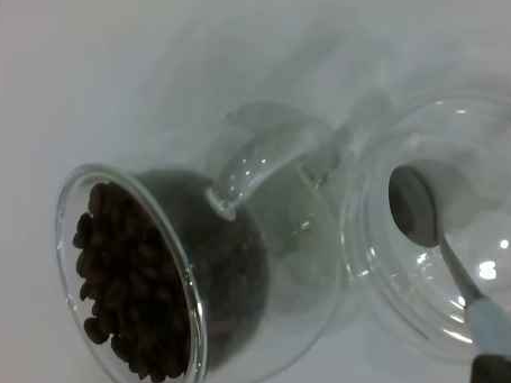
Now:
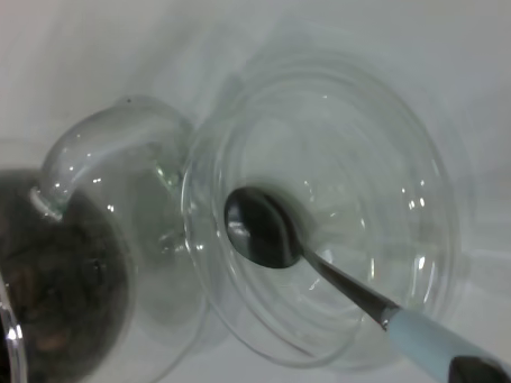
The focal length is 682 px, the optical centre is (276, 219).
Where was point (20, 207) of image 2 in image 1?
[191, 203]
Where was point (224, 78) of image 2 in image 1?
[362, 90]
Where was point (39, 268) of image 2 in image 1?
[212, 259]
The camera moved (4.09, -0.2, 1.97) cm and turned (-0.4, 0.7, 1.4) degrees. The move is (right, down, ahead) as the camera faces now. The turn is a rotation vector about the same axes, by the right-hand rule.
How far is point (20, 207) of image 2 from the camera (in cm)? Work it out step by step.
Match in image 1: (191, 203)
Lens distortion: small
Without the rotation = (191, 203) rotated by (0.4, -0.7, -1.4) degrees = (182, 200)
Parallax in x = 182 - 20 = 162 px
Pixels from centre = 182 - 276 = -94 px
Depth = (focal length * move right - pixels from centre * move ahead) / parallax = (682 * 4.09 - (-94) * 1.97) / 162 = (2789.38 - (-185.18)) / 162 = 2974.56 / 162 = 18.4 cm
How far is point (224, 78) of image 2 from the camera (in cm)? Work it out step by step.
Match in image 1: (362, 90)
Lens distortion: small
Without the rotation = (362, 90) rotated by (0.4, -0.7, -1.4) degrees = (350, 83)
Parallax in x = 350 - 224 = 126 px
Pixels from centre = 350 - 276 = 74 px
Depth = (focal length * move right - pixels from centre * move ahead) / parallax = (682 * 4.09 - 74 * 1.97) / 126 = (2789.38 - 145.78) / 126 = 2643.6 / 126 = 21.0 cm
